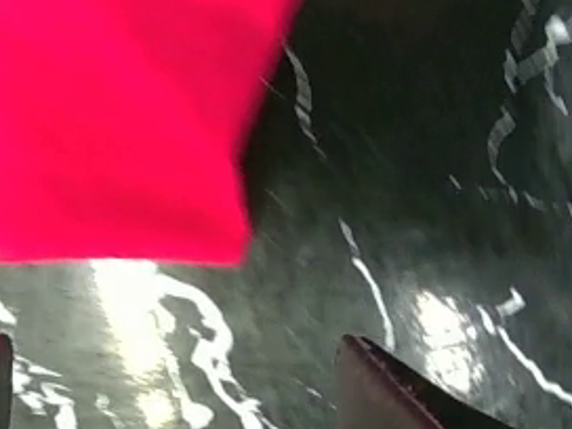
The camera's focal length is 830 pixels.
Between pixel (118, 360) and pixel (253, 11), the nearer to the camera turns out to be pixel (253, 11).
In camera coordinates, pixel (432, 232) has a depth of 20.1cm.
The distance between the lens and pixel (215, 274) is 21.0cm.
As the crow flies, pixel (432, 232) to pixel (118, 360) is 8.9cm.
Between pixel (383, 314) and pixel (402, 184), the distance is 3.4cm.
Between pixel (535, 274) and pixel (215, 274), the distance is 7.7cm.
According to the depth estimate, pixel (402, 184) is 19.8cm from the camera.
